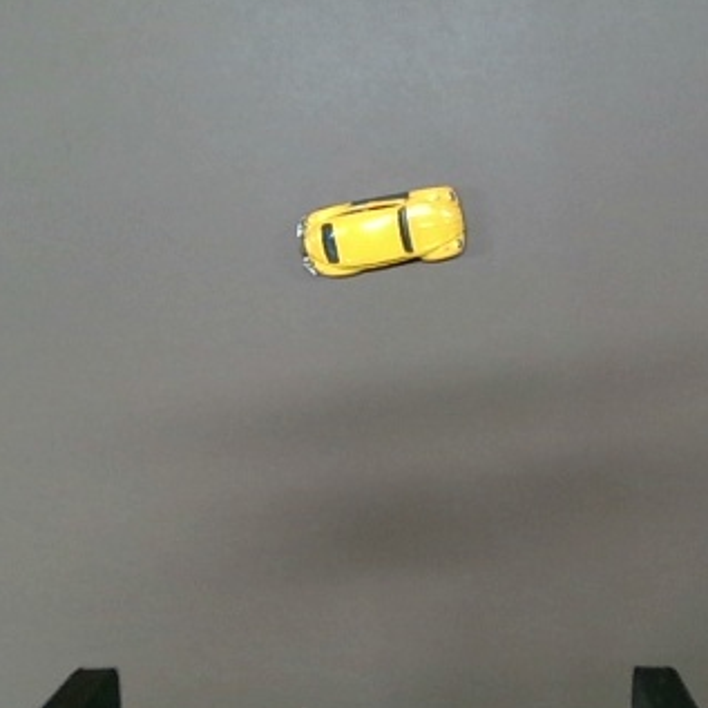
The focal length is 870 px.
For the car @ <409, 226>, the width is 45 millimeters.
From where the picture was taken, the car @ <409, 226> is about 555 millimeters away.
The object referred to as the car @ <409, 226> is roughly 109 millimeters long.
